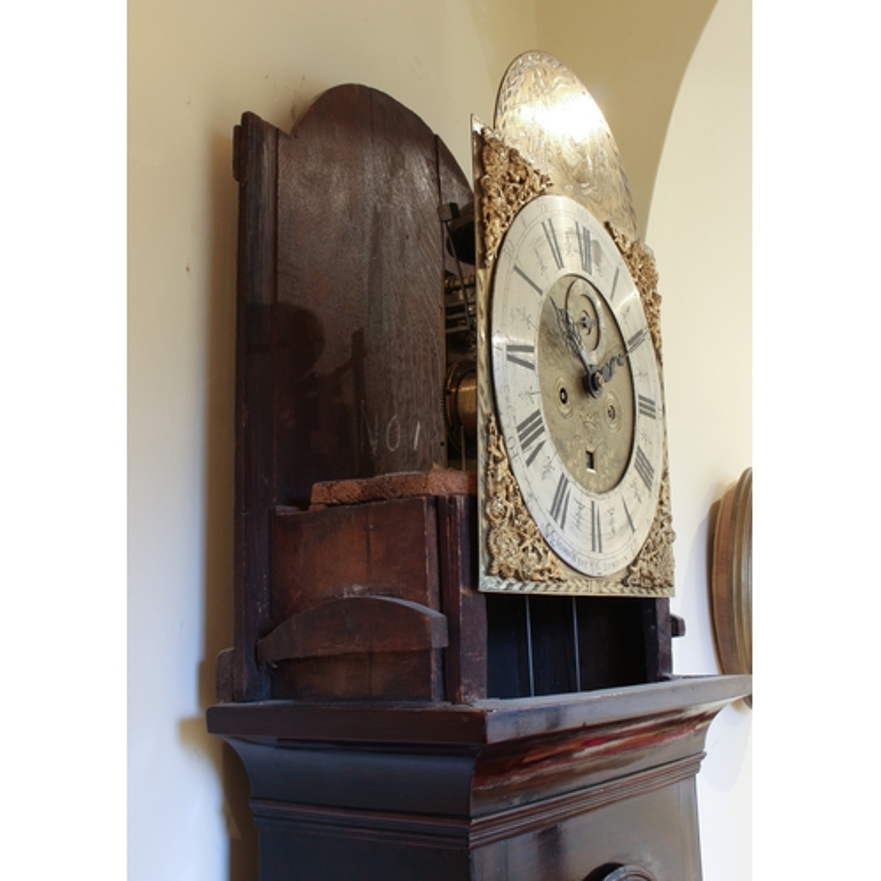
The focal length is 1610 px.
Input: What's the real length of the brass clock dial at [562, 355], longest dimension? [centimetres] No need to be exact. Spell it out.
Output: forty-two centimetres
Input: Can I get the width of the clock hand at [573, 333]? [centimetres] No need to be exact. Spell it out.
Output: three centimetres
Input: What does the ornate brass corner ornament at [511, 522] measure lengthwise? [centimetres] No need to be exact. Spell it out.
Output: twelve centimetres
